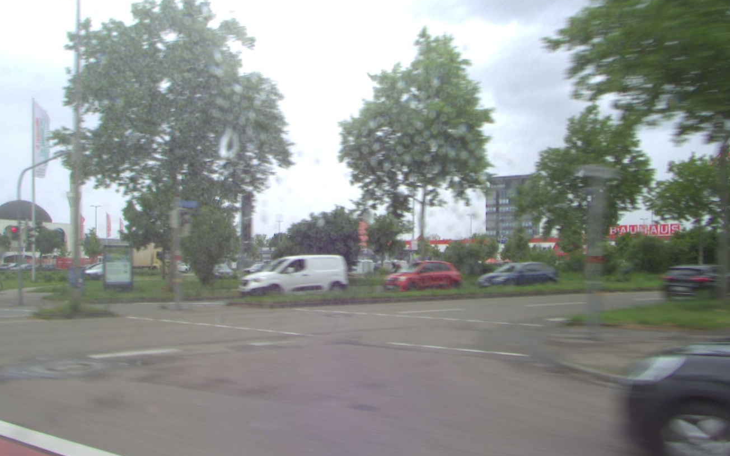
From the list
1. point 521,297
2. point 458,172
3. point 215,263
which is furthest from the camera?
point 215,263

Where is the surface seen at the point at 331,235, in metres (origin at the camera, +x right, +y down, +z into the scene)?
(-2.36, 0.51, 37.77)

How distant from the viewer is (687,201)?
4829 cm

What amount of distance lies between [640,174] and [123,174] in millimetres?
32612

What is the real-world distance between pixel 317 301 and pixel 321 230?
61.6 feet

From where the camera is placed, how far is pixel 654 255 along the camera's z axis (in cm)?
5632

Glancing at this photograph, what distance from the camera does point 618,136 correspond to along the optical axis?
1500 cm

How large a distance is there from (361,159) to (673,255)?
41476 millimetres

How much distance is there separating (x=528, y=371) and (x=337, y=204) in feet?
134

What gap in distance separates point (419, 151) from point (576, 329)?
58.0 feet

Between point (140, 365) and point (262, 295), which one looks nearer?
point (140, 365)

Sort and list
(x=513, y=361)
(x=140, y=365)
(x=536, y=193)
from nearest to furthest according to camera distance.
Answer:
(x=140, y=365), (x=513, y=361), (x=536, y=193)

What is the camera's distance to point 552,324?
1492 cm

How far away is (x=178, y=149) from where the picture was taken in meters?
26.4

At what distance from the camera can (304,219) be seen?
38.5m

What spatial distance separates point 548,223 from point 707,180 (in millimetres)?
16148

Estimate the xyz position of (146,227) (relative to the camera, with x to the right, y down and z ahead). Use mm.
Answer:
(-15574, -69, 38153)

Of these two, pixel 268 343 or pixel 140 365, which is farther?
pixel 268 343

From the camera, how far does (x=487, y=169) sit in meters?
35.3

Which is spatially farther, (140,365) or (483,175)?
(483,175)

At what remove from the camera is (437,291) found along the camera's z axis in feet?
74.5

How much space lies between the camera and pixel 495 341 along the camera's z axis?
38.0ft

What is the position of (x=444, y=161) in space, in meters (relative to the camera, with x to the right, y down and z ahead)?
(4.35, -3.49, 31.27)
